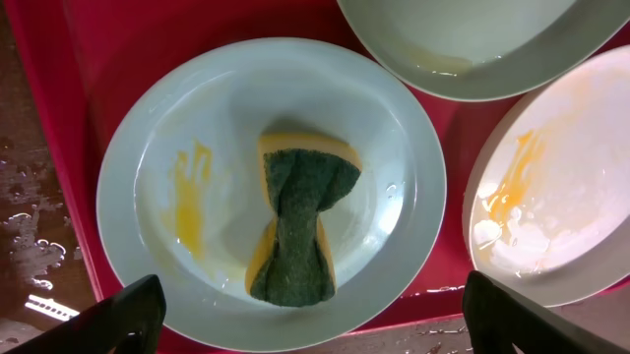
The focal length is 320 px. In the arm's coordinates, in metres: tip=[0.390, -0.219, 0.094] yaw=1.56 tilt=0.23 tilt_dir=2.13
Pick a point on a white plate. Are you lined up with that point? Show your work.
White plate: pixel (281, 84)
Where the gripper would land: (288, 202)
Gap right in the picture ≈ 0.000 m
Gap up in the picture ≈ 0.055 m
Picture right, in the arm's axes = (cos(yaw), sin(yaw)) = (cos(1.56), sin(1.56)) = (0.011, 1.000)
Picture up, in the arm's axes = (-sin(yaw), cos(yaw)) = (-1.000, 0.011)
Move = gap right × picture right + gap up × picture up = 0.000 × (0.011, 1.000) + 0.055 × (-1.000, 0.011) = (-0.055, 0.001) m
New position = tip + move = (0.390, -0.219) + (-0.055, 0.001) = (0.335, -0.218) m
Length of the move = √((-0.055)² + 0.001²) = 0.055 m
Lined up (within 0.02 m)? 0.055 ≥ 0.02, so no
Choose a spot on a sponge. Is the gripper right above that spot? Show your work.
Sponge: pixel (309, 163)
Where the gripper would land: (288, 202)
Gap right in the picture ≈ 0.011 m
Gap up in the picture ≈ 0.020 m
Picture right, in the arm's axes = (cos(yaw), sin(yaw)) = (cos(1.56), sin(1.56)) = (0.011, 1.000)
Picture up, in the arm's axes = (-sin(yaw), cos(yaw)) = (-1.000, 0.011)
Move = gap right × picture right + gap up × picture up = 0.011 × (0.011, 1.000) + 0.020 × (-1.000, 0.011) = (-0.020, 0.011) m
New position = tip + move = (0.390, -0.219) + (-0.020, 0.011) = (0.370, -0.208) m
Length of the move = √((-0.020)² + 0.011²) = 0.023 m
Lined up (within 0.02 m)? 0.023 ≥ 0.02, so no
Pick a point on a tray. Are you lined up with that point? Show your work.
Tray: pixel (99, 47)
Where the gripper would land: (288, 202)
Gap right in the picture ≈ -0.083 m
Gap up in the picture ≈ 0.071 m
Picture right, in the arm's axes = (cos(yaw), sin(yaw)) = (cos(1.56), sin(1.56)) = (0.011, 1.000)
Picture up, in the arm's axes = (-sin(yaw), cos(yaw)) = (-1.000, 0.011)
Move = gap right × picture right + gap up × picture up = -0.083 × (0.011, 1.000) + 0.071 × (-1.000, 0.011) = (-0.072, -0.082) m
New position = tip + move = (0.390, -0.219) + (-0.072, -0.082) = (0.318, -0.301) m
Length of the move = √((-0.072)² + (-0.082)²) = 0.109 m
Lined up (within 0.02 m)? 0.109 ≥ 0.02, so no
